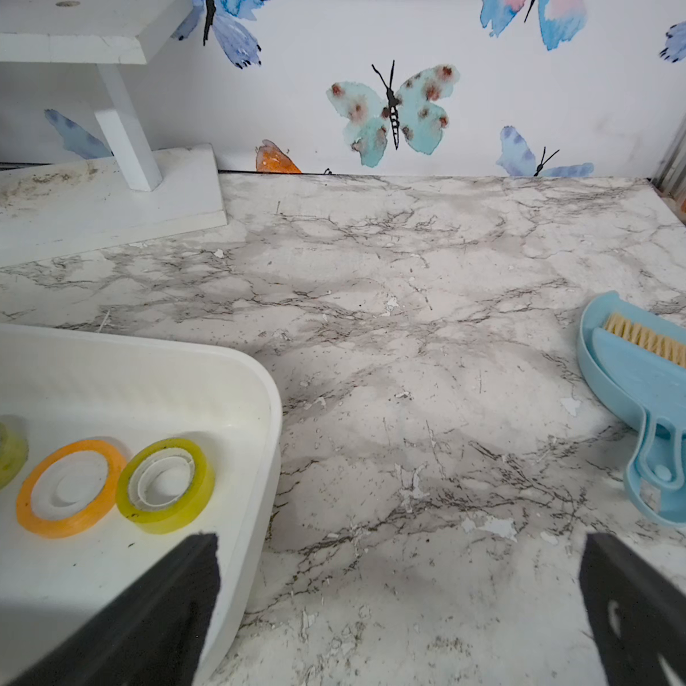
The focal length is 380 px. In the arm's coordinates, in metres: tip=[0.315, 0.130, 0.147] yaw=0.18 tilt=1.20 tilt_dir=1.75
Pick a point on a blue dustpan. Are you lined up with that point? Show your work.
Blue dustpan: at (678, 508)
Going straight down, the gripper lands at: (384, 638)
Error right in the picture ~ 0.160 m
Error up in the picture ~ 0.053 m
Picture right, in the arm's axes = (cos(yaw), sin(yaw)) = (cos(0.18), sin(0.18)) = (0.984, 0.179)
Picture up, in the arm's axes = (-sin(yaw), cos(yaw)) = (-0.179, 0.984)
Move = error right * picture right + error up * picture up = 0.160 * (0.984, 0.179) + 0.053 * (-0.179, 0.984) = (0.148, 0.081) m
Target = tip + move = (0.315, 0.130) + (0.148, 0.081) = (0.463, 0.211) m
Distance to move = sqrt(0.148**2 + 0.081**2) = 0.169 m
Lined up (within 0.02 m)? 0.169 >= 0.02, so no
